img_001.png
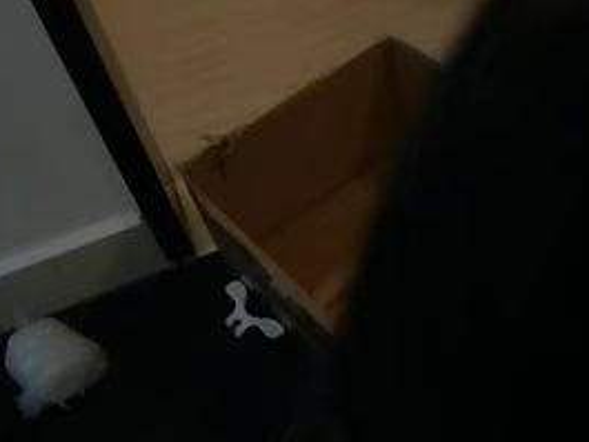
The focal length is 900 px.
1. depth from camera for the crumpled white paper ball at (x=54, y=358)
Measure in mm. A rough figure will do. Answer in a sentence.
I'd estimate 933 mm.
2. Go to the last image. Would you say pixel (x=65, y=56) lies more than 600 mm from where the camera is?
yes
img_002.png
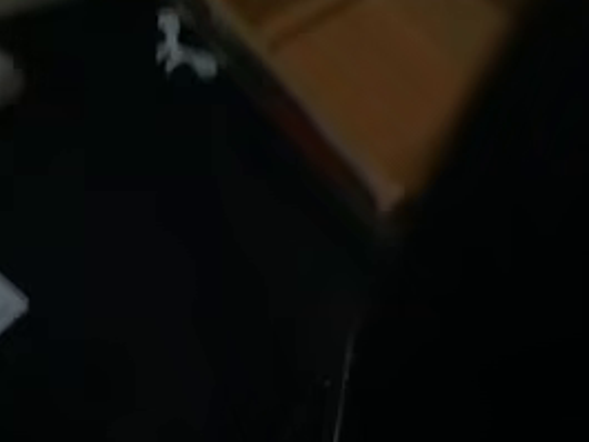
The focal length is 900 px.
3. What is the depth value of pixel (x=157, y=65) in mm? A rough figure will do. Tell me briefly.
Somewhere near 912 mm.
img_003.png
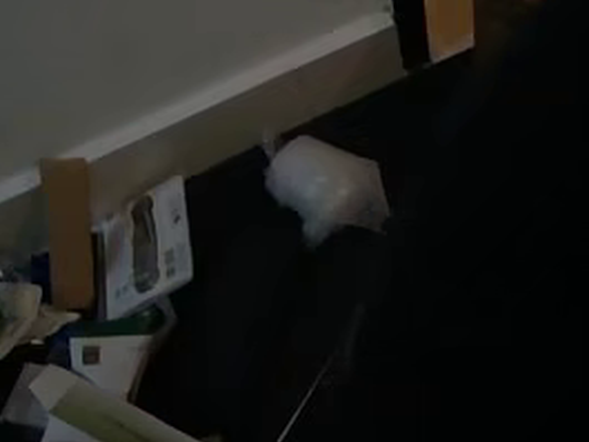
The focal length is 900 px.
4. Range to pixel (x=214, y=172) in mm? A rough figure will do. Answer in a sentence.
The depth is 881 mm.
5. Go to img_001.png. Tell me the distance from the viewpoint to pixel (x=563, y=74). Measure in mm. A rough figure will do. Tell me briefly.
Roughly 94 mm.
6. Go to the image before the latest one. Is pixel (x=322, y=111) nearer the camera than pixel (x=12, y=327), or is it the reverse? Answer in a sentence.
Pixel (x=322, y=111) sits closer.
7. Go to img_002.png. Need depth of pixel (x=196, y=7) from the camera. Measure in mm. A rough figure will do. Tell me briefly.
Around 805 mm.
